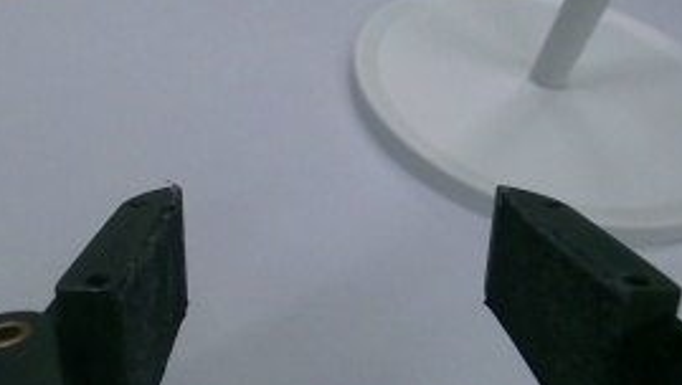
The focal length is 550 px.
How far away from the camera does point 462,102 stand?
290 mm

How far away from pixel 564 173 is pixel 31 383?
0.815 feet

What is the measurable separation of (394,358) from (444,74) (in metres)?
0.168

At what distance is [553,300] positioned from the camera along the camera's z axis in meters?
0.087

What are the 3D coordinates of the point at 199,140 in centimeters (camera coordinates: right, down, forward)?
(-6.8, -2.5, 25.5)

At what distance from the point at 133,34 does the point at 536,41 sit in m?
0.239

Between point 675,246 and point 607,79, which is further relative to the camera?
point 607,79

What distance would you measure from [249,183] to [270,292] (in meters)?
0.057

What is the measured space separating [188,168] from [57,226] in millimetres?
61

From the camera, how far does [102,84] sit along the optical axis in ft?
0.901

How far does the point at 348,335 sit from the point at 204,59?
0.180 metres

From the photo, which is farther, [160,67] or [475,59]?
[475,59]

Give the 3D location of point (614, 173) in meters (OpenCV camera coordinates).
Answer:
(0.124, -0.009, 0.268)

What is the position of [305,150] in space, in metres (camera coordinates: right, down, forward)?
(-0.018, -0.020, 0.260)

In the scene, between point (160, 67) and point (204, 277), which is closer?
point (204, 277)

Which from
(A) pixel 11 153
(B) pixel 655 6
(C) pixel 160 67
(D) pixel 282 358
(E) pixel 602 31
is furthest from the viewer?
(B) pixel 655 6

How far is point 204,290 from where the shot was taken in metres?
0.201

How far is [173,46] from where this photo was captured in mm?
306

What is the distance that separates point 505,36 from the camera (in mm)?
343

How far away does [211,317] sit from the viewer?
0.634 feet

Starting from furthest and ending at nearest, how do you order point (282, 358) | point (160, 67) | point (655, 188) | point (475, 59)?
point (475, 59)
point (160, 67)
point (655, 188)
point (282, 358)

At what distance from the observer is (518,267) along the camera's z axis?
9.6 cm

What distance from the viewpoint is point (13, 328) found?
2.54 inches
